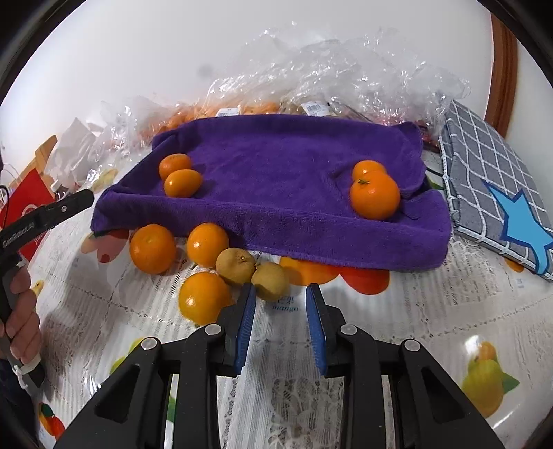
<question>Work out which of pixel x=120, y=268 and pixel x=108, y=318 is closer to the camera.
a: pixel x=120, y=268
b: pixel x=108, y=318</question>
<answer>b</answer>
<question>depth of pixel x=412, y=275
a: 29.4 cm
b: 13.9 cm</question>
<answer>b</answer>
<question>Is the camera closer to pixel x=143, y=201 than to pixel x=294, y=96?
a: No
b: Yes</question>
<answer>b</answer>
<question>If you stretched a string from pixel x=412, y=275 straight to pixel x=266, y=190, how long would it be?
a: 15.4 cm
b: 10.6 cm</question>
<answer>a</answer>
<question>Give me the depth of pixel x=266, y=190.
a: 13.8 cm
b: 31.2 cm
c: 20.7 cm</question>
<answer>c</answer>
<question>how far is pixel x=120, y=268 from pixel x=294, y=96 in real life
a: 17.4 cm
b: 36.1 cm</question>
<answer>b</answer>
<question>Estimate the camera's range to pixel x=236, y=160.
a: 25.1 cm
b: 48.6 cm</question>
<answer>a</answer>
